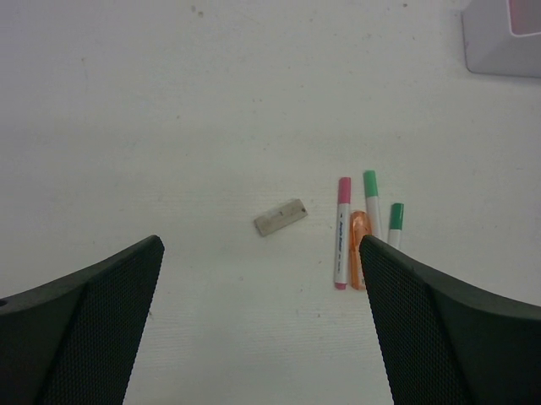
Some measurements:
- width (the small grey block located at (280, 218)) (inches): 0.9
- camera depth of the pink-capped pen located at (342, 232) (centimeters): 35.8
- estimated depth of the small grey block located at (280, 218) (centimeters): 35.0
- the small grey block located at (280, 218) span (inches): 2.2
